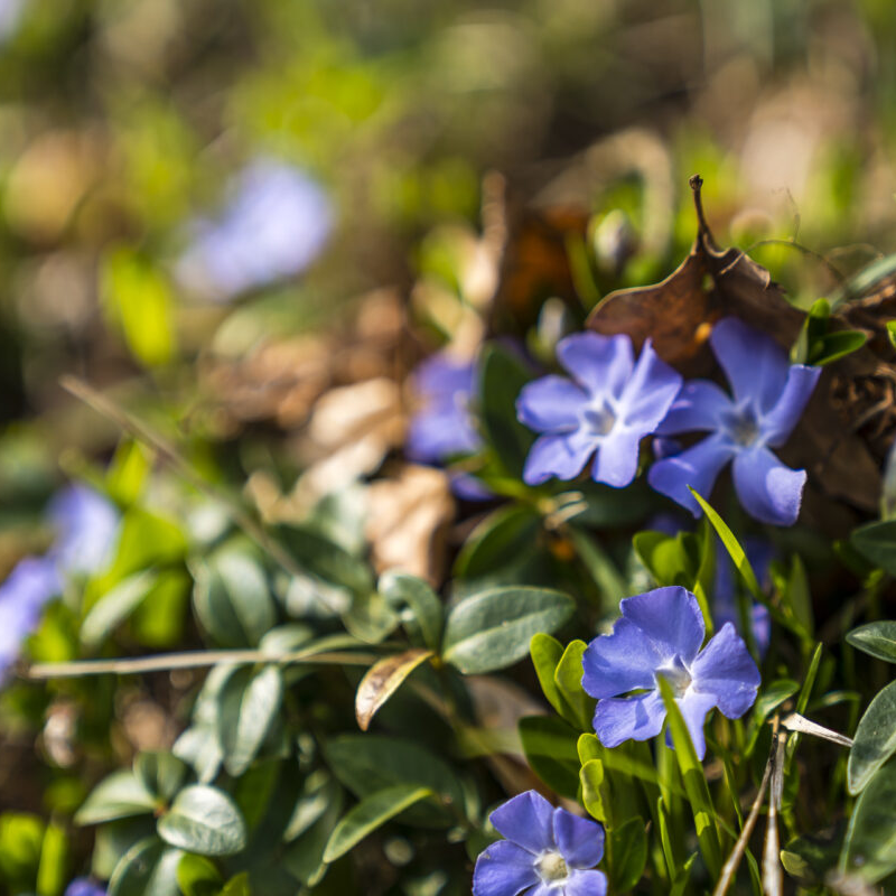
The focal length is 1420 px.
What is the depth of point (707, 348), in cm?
24.4
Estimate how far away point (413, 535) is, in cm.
28.5
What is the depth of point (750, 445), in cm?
23.2
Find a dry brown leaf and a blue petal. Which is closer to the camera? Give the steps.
Dry brown leaf: pixel (410, 521), depth ≈ 28.9 cm
Blue petal: pixel (692, 470), depth ≈ 22.7 cm
Comparison: 22.7 < 28.9
Closer to the camera: blue petal
